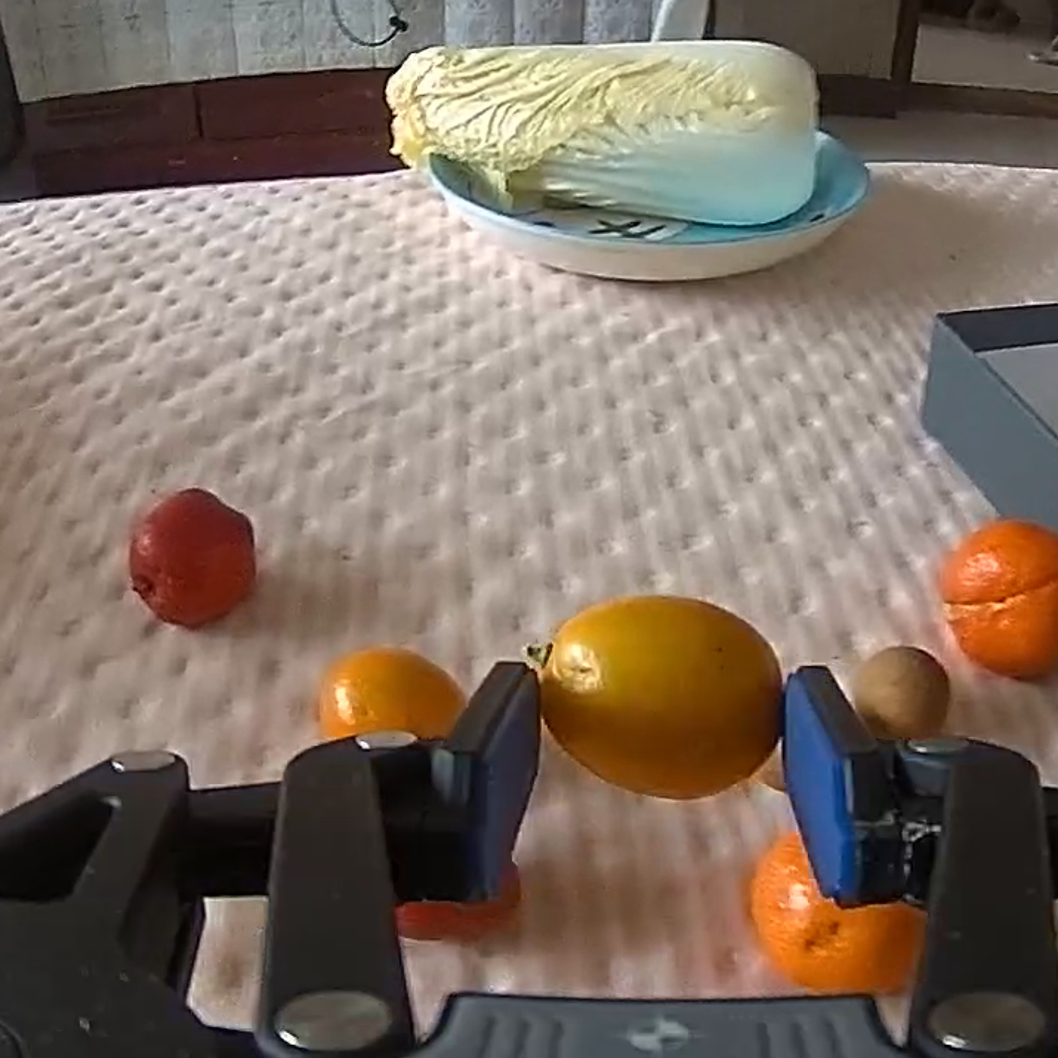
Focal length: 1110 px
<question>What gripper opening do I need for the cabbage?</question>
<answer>7.4 centimetres</answer>
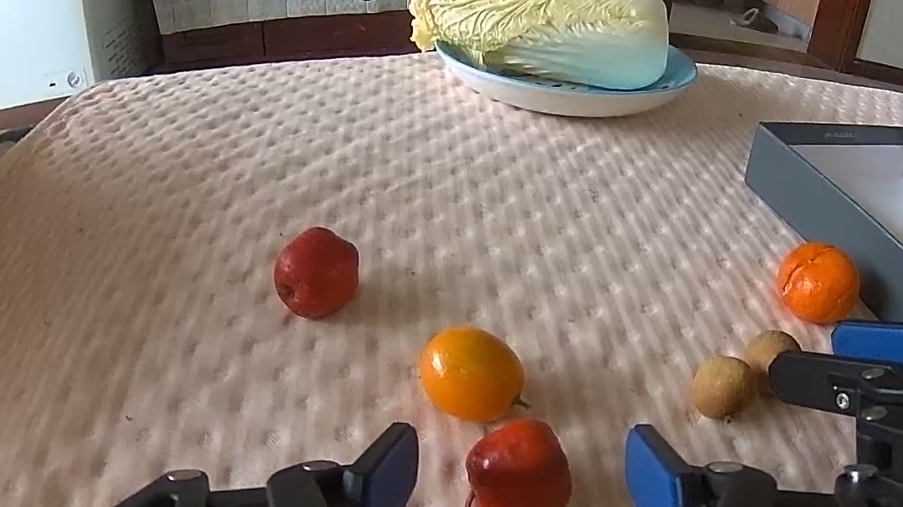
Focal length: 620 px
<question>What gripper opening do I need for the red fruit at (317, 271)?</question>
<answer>3.6 centimetres</answer>
